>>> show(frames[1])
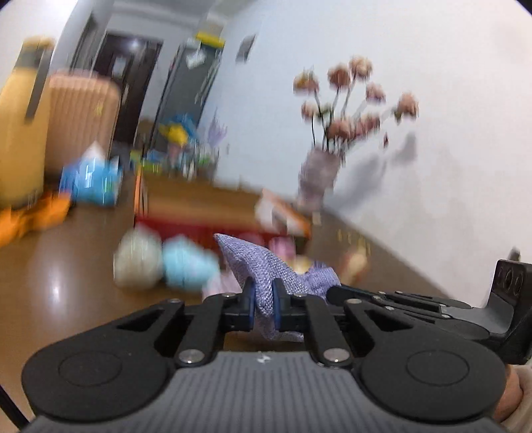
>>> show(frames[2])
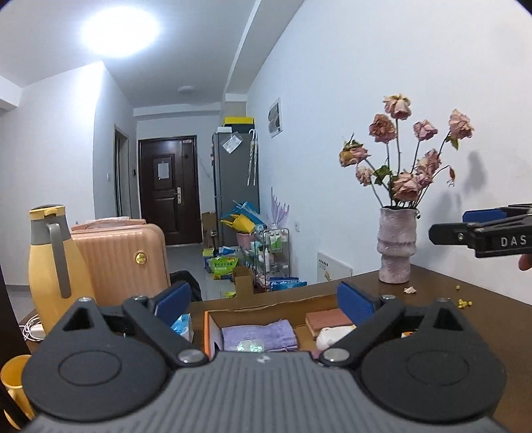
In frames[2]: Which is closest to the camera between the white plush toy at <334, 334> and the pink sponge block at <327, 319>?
The white plush toy.
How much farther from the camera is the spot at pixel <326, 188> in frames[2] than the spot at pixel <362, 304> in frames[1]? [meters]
1.495 metres.
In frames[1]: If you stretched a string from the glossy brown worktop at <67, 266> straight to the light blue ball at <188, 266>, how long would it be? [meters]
0.176 metres.
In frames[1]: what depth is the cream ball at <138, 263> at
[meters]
0.264 metres.
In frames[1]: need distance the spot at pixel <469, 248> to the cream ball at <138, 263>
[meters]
0.835 metres.
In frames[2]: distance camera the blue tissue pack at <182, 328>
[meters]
0.434 metres.
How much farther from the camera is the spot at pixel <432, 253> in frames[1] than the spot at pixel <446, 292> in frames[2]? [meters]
0.104 metres.
